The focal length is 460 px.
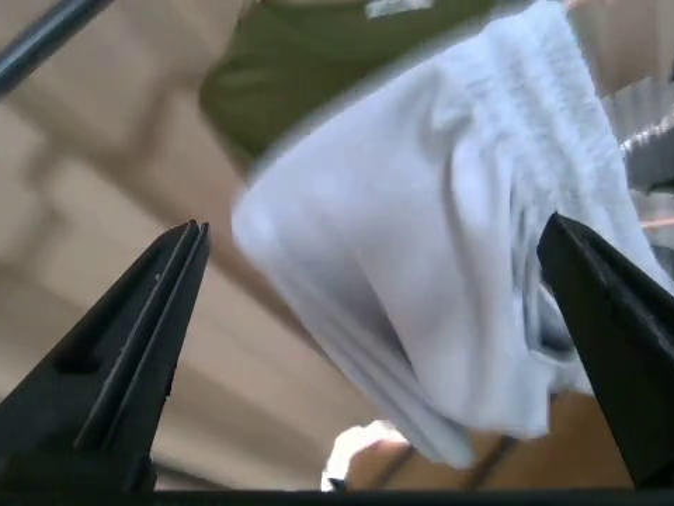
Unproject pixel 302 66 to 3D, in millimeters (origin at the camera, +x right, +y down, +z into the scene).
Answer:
(-37, -197, 481)

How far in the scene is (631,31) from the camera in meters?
1.028

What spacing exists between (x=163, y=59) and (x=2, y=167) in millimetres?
206

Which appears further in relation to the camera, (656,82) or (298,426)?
(298,426)

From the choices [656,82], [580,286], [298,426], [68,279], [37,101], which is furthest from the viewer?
[298,426]

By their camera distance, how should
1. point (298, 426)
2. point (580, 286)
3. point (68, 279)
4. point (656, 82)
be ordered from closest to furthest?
point (580, 286) → point (68, 279) → point (656, 82) → point (298, 426)

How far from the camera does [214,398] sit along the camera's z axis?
2.940ft

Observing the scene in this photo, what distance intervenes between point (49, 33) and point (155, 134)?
270mm

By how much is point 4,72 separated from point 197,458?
2.439 ft

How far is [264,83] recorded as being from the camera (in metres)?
0.509

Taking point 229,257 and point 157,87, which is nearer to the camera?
point 157,87

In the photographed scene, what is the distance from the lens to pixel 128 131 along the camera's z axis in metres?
0.587

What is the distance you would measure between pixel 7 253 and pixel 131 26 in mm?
335

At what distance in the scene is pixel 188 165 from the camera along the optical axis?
642 mm

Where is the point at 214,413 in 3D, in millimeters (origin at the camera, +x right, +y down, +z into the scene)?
(-242, 315, 891)

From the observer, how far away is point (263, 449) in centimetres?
101.2

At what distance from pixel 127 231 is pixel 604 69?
1.058 metres

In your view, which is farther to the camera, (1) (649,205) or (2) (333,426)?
(2) (333,426)

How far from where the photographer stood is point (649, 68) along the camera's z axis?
1144mm

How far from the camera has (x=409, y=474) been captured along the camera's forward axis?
109.8 centimetres

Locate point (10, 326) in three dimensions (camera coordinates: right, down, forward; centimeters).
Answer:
(-42.1, 9.5, 58.4)

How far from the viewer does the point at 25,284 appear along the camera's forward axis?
0.610 meters

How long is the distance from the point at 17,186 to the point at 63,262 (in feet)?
0.443
